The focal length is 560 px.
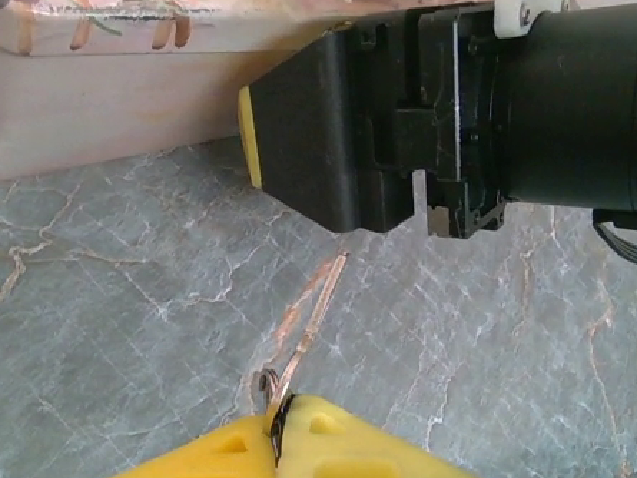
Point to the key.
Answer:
[271, 384]

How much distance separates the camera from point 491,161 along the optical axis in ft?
0.543

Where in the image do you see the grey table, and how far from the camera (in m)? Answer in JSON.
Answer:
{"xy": [35, 337], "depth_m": 0.174}

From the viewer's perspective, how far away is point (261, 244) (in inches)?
9.60

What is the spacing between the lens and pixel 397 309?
10.91 inches

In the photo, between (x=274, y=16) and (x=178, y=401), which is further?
(x=178, y=401)

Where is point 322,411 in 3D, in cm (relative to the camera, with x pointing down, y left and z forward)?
(2.7, -0.1, 8.8)

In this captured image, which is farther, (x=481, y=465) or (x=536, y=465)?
(x=536, y=465)

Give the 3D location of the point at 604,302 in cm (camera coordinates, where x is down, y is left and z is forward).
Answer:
(4.3, -19.3, 39.8)

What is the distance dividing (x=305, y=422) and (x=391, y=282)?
0.660ft

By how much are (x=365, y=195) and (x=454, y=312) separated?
5.86 inches

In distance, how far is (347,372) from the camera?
0.799 feet

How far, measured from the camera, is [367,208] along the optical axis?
6.87 inches

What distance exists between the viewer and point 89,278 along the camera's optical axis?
0.193 m

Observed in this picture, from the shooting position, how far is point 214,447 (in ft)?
0.254

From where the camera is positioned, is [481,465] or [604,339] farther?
[604,339]

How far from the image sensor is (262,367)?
0.221 meters

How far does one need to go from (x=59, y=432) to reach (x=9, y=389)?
2.0 centimetres
